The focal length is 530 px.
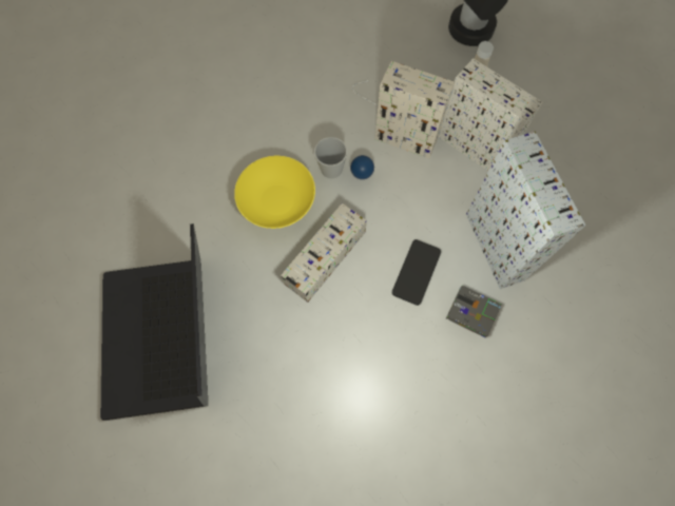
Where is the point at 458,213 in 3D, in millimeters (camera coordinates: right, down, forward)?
(277, -91, 1208)

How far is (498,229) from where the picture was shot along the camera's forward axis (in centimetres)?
105.3

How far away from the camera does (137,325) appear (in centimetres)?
111.9

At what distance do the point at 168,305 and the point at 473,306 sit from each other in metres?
0.651

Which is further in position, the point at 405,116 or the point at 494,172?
the point at 405,116

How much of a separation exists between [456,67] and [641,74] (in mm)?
466

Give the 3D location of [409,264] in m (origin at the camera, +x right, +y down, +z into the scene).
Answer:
(0.159, 0.024, 1.160)

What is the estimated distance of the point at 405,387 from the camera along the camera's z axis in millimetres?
1079

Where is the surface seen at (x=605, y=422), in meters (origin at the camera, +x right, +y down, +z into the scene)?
(0.536, 0.338, 1.050)

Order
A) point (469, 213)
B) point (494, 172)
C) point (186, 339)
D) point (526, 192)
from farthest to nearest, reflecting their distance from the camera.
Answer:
point (469, 213), point (186, 339), point (494, 172), point (526, 192)

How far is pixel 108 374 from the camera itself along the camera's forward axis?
108.5 centimetres

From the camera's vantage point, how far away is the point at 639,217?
1197 mm

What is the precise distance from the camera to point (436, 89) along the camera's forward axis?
3.516 ft

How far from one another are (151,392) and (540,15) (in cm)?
133.9

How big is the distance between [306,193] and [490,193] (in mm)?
413

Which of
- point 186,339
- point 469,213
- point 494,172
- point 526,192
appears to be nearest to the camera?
point 526,192

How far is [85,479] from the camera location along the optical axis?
1029 mm

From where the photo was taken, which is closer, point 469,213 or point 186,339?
point 186,339

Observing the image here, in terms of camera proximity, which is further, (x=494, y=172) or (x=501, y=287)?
(x=501, y=287)

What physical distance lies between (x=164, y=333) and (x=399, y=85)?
712mm

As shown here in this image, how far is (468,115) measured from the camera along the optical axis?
1.133 meters

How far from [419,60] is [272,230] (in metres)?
0.591

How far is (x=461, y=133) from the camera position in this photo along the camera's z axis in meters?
1.200
